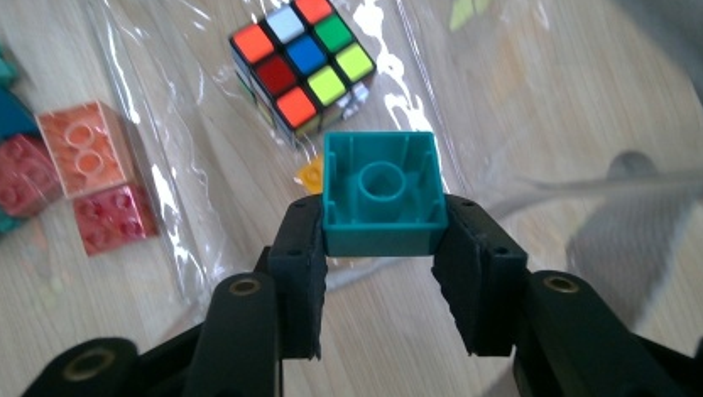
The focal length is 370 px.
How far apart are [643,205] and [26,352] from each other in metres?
0.421

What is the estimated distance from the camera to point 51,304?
0.206 meters

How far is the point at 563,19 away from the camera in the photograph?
280 millimetres

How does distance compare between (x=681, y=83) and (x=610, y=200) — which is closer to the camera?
(x=610, y=200)

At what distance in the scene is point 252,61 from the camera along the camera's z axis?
176 mm

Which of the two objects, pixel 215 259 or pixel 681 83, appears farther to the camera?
pixel 681 83

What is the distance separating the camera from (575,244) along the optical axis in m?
0.269

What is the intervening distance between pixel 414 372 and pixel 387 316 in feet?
0.135

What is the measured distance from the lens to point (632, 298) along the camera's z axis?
0.902 ft

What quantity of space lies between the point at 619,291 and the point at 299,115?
0.268 metres

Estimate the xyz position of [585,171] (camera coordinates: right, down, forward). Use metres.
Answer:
(0.176, -0.020, 0.275)

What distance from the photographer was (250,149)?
0.759 ft

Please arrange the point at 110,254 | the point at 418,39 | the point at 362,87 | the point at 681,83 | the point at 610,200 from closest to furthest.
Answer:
the point at 362,87, the point at 110,254, the point at 418,39, the point at 610,200, the point at 681,83

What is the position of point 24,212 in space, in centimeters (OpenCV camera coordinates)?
(-17.6, 0.7, 19.6)

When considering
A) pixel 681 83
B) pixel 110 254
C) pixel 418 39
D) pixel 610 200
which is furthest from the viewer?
pixel 681 83

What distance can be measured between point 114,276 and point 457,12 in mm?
284

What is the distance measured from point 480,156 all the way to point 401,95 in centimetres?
7.1

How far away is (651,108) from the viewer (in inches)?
11.44

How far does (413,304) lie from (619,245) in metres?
0.168

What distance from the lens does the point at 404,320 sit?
242 millimetres

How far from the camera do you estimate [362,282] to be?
239 millimetres

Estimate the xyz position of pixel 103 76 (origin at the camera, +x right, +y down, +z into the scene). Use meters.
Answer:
(-0.149, -0.073, 0.219)
